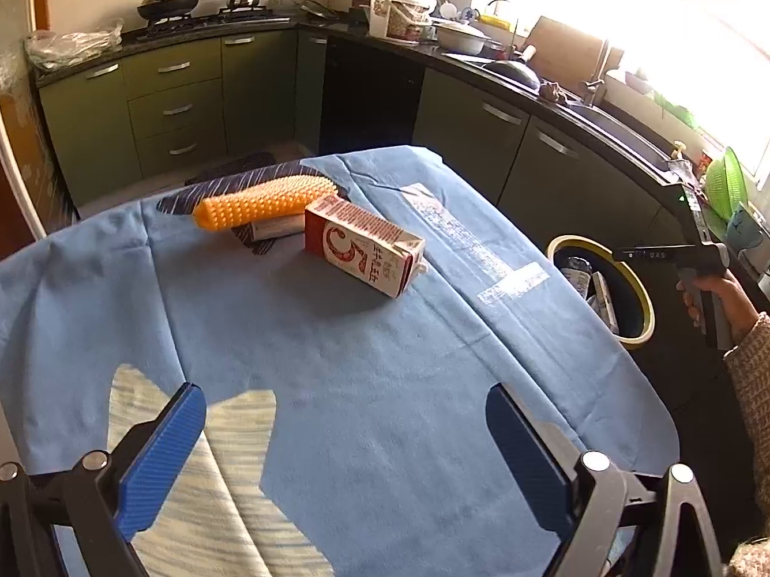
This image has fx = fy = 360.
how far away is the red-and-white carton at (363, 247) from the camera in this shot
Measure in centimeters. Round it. The red-and-white carton at (363, 247) sits about 32cm away.
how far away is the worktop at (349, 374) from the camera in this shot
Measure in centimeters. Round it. The worktop at (349, 374) sits about 28cm away.
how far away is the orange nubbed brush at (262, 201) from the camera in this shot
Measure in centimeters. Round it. The orange nubbed brush at (262, 201) sits about 32cm away.
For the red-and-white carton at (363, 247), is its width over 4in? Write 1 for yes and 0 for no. 0
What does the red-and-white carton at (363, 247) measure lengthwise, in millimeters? I make the red-and-white carton at (363, 247) about 120mm.
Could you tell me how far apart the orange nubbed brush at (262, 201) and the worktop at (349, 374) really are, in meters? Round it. roughly 0.18m
